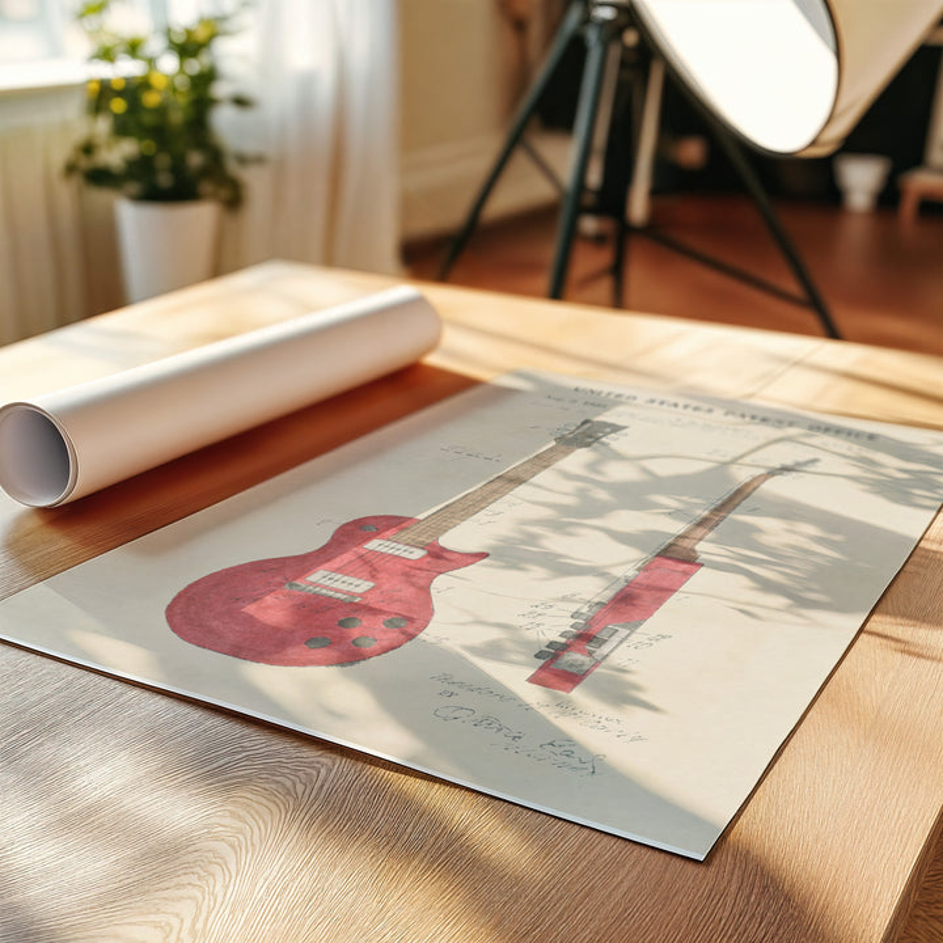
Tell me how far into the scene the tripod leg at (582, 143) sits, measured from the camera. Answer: ~3.04 meters.
